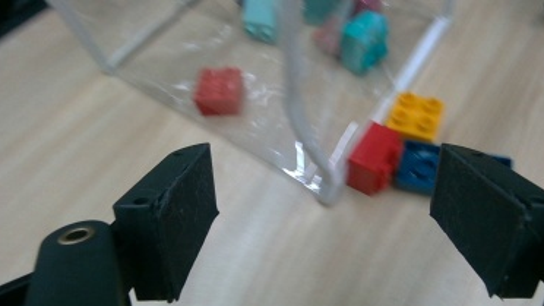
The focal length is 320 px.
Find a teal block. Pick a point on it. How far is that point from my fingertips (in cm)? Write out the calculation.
Where the fingertips would meet: pixel (319, 162), depth ≈ 10.8 cm
Teal block: pixel (364, 32), depth ≈ 22.7 cm
Forward = object depth - fingertip depth = 22.7 - 10.8 = 11.9 cm
Right of the fingertips ≈ 3.8 cm
Down from the fingertips ≈ -9.8 cm
Straight-line distance = √(forward² + right² + down²) = √(11.9² + 3.8² + (-9.8)²) = 15.9 cm
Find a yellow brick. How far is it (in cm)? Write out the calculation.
Pixel: (414, 117)
Edges: (391, 112), (438, 122)
Apparent span = √((438 - 391)² + (122 - 112)²) = 48 px
Real span ≈ 3.0 cm
Depth = focal length × real span / apparent span = 320 × 3.0 / 48 = 20.0 cm
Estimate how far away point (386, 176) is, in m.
0.186
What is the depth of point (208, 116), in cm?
25.2
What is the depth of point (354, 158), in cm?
18.1
